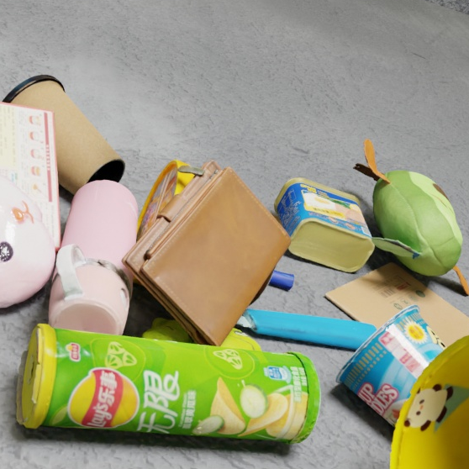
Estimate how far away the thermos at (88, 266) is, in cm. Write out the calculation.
Edge pixels: (106, 179), (85, 331)
Actual size across the line of sight ≈ 13.0 cm
Apparent size = √((106 − 85)² + (331 − 179)²) = 153 px
Focal length ≈ 770 px
Depth = focal length × actual size ÷ apparent size = 770 × 13.0 ÷ 153 = 65.4 cm
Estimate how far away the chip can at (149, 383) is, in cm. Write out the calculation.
Edge pixels: (18, 375), (319, 392)
Actual size across the line of sight ≈ 22.2 cm
Apparent size = √((319 − 18)² + (392 − 375)²) = 301 px
Depth = focal length × actual size ÷ apparent size = 770 × 22.2 ÷ 301 = 56.8 cm
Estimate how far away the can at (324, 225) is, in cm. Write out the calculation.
Edge pixels: (274, 210), (374, 244)
Actual size across the line of sight ≈ 12.0 cm
Apparent size = √((374 − 274)² + (244 − 210)²) = 106 px
Depth = focal length × actual size ÷ apparent size = 770 × 12.0 ÷ 106 = 87.2 cm
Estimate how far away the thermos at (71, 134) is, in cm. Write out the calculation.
Edge pixels: (33, 76), (117, 181)
Actual size across the line of sight ≈ 14.3 cm
Apparent size = √((117 − 33)² + (181 − 76)²) = 134 px
Depth = focal length × actual size ÷ apparent size = 770 × 14.3 ÷ 134 = 82.2 cm
